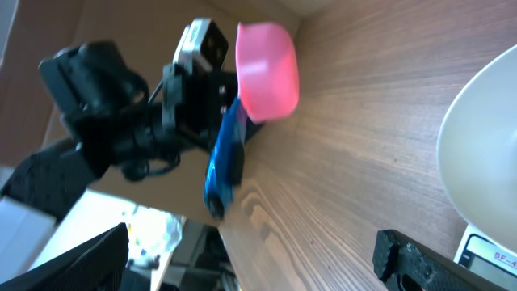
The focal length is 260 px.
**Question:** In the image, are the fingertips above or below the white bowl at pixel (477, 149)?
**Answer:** below

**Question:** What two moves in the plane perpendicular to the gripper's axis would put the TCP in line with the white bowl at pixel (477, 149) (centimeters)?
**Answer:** right 19.3 centimeters, then down 2.7 centimeters

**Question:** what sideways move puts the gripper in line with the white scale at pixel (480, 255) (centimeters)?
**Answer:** right 20.7 centimeters

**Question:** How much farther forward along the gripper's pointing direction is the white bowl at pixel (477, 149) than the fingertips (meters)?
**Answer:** 0.134 meters

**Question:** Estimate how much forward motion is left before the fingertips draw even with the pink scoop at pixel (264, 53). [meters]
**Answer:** 0.111 meters

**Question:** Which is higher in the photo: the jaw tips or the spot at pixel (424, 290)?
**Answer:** the jaw tips

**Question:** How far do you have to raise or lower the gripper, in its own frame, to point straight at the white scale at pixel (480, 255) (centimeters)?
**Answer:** down 12.1 centimeters

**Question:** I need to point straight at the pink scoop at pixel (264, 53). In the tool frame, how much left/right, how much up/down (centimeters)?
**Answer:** right 0.5 centimeters, then up 5.4 centimeters

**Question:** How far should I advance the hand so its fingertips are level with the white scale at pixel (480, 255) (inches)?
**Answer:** 4.2 inches

